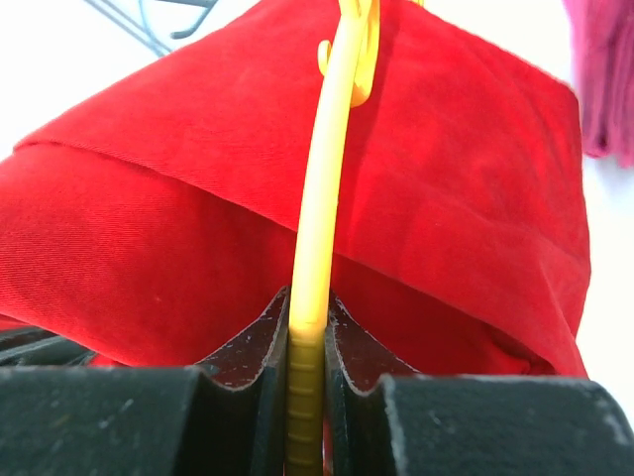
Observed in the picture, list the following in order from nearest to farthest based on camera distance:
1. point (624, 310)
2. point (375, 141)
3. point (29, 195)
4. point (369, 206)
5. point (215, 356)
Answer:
point (215, 356) → point (29, 195) → point (369, 206) → point (375, 141) → point (624, 310)

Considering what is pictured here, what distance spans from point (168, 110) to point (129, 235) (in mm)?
58

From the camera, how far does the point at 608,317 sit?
14.34 inches

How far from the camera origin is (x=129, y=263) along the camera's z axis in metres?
0.128

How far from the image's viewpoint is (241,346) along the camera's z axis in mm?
89

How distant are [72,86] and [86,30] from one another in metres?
0.121

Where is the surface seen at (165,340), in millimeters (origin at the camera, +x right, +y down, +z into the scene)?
(-51, 33, 129)

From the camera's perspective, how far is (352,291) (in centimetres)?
15.3

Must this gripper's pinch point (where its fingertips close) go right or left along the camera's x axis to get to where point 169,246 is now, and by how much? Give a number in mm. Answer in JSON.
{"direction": "left", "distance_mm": 48}

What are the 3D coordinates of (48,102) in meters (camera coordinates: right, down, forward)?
(-0.503, -0.259, 0.717)

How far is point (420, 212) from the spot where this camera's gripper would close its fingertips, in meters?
0.062

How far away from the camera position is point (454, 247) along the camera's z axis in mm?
168

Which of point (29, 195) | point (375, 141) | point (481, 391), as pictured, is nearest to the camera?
point (481, 391)

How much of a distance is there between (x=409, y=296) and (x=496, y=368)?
1.96 inches

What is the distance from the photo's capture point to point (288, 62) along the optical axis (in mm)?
191

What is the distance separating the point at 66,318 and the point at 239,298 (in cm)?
5.5

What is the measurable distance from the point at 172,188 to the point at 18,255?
0.051 meters

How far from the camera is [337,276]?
5.96 inches

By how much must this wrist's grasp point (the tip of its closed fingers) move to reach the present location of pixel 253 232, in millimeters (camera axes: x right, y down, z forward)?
(-21, -24, 1)

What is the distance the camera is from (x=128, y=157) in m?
0.139

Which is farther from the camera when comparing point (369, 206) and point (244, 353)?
point (369, 206)

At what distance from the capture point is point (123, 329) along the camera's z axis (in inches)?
4.89

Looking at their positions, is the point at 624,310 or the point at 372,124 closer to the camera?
the point at 372,124

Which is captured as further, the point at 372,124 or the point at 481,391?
the point at 372,124

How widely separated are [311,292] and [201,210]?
6.5 centimetres

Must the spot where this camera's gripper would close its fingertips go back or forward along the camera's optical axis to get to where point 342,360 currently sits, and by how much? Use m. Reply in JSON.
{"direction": "back", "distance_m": 0.069}

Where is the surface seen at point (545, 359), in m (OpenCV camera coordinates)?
(0.098, 0.051, 0.164)
